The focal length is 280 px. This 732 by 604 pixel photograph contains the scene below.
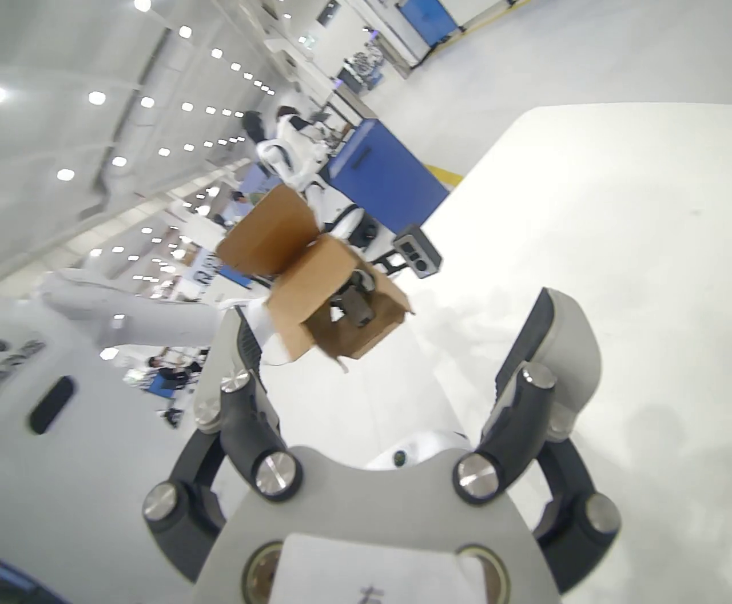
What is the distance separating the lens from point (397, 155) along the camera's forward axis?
5.071ft

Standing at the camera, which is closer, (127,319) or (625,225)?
(625,225)

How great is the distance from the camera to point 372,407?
162.7 centimetres

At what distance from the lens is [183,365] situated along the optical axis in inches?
193.67

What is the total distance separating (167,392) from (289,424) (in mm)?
4303

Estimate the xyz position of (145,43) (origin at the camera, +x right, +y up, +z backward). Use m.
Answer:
(-3.527, 3.704, -3.661)

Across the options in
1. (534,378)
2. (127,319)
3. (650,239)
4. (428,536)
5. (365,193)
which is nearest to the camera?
(428,536)

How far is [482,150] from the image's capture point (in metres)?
2.173

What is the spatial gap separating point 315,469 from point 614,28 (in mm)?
2929

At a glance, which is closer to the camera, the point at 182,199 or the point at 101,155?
the point at 101,155

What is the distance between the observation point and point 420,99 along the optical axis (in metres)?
4.507

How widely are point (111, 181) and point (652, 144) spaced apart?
703.6cm

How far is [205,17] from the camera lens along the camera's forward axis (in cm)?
422.3

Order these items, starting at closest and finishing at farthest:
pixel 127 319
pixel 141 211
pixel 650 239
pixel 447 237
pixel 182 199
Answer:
pixel 650 239 < pixel 127 319 < pixel 447 237 < pixel 141 211 < pixel 182 199

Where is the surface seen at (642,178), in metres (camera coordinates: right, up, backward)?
(0.393, 0.164, -0.393)

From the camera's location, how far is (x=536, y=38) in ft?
8.294

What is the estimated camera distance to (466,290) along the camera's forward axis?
0.544 m

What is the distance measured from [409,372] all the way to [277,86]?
7392 mm

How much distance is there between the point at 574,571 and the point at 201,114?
25.216 feet

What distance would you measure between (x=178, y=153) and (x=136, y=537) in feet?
24.594

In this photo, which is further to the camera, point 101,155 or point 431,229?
point 101,155

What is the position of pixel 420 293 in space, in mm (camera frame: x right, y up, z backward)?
(106, -10, -648)

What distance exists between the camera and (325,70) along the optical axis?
5.974 m
